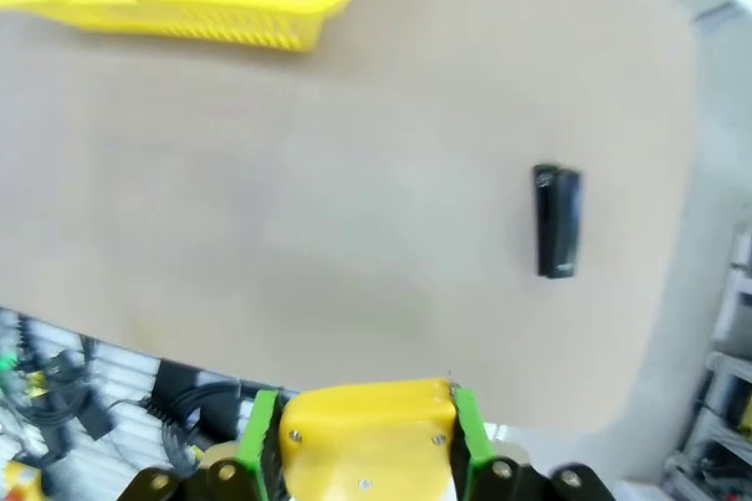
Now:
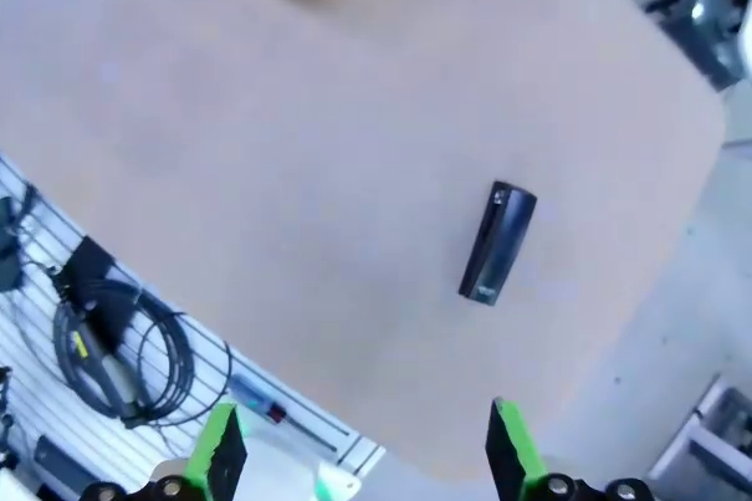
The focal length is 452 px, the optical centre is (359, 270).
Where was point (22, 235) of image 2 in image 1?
[94, 380]
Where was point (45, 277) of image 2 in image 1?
[136, 409]
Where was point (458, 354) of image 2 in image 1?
[554, 324]
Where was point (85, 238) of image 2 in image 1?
[161, 359]
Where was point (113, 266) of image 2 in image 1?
[201, 372]
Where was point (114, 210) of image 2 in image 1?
[202, 330]
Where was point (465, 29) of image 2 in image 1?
[454, 36]
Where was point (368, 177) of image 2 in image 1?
[427, 207]
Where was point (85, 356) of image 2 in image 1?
hidden
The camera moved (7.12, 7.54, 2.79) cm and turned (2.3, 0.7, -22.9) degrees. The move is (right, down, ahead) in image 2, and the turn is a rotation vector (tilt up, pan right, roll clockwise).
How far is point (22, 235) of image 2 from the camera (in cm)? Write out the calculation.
In image 1: (94, 380)
Lens distortion: too large to triangulate
Estimated depth ≈ 57.4 cm
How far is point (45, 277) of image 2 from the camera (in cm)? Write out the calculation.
In image 1: (136, 409)
Lens distortion: too large to triangulate
Estimated depth ≈ 58.7 cm
